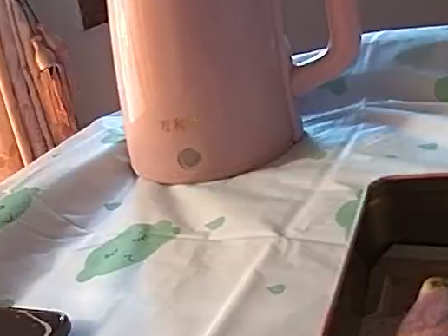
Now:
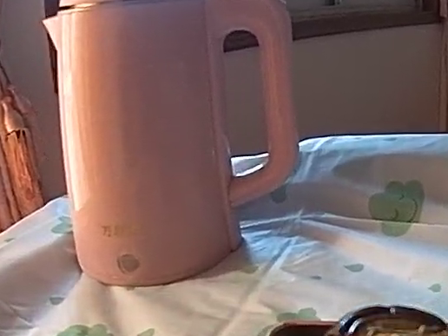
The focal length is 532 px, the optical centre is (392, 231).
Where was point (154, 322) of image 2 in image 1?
[223, 210]
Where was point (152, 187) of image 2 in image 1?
[212, 76]
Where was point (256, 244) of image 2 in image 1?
[321, 134]
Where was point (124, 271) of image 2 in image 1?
[185, 167]
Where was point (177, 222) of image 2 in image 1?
[240, 112]
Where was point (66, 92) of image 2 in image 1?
out of view
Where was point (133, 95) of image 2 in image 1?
out of view
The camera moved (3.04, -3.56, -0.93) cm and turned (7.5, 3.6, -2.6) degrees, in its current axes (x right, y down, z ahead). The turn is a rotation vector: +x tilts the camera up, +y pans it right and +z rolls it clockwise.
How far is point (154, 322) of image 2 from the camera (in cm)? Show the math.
In image 1: (223, 210)
Lens distortion: too large to triangulate
Depth by eye ≈ 31.4 cm
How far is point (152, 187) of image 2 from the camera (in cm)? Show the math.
In image 1: (212, 76)
Lens distortion: too large to triangulate
Depth by eye ≈ 34.3 cm
